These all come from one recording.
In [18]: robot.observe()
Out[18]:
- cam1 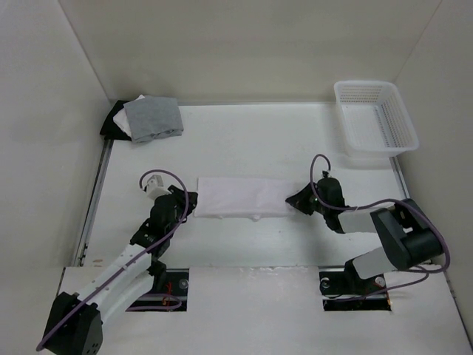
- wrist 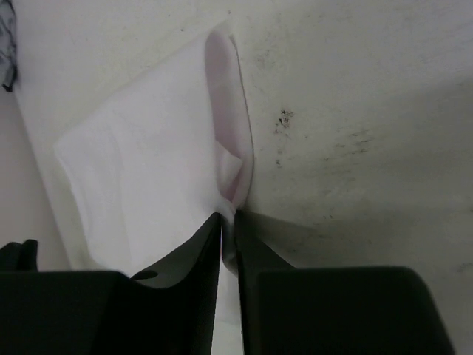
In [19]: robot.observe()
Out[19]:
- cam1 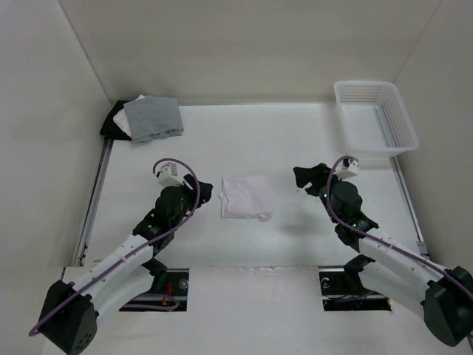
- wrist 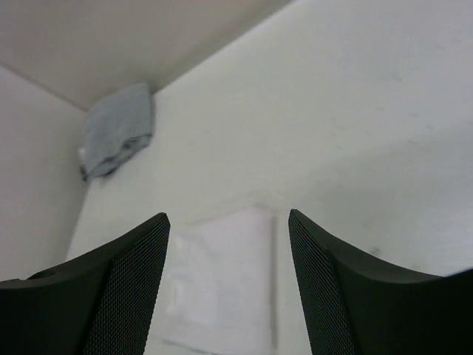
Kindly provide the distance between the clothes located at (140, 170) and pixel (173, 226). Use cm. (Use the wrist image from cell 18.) 5.2 centimeters
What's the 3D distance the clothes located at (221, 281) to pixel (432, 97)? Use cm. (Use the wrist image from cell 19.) 29.9 centimeters
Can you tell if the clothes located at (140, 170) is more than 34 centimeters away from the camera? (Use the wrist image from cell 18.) no
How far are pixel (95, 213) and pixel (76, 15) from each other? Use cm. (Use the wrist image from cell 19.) 43.2 centimeters
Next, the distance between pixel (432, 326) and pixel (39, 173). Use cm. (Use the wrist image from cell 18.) 86.0 centimeters
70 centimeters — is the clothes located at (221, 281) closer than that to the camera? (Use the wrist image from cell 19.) yes
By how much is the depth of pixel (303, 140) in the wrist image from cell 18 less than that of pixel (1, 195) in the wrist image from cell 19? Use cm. 58.3 centimeters
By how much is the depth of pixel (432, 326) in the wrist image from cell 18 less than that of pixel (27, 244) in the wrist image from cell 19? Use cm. 68.3 centimeters
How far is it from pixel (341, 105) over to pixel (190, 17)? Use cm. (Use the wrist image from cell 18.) 9.1 centimeters
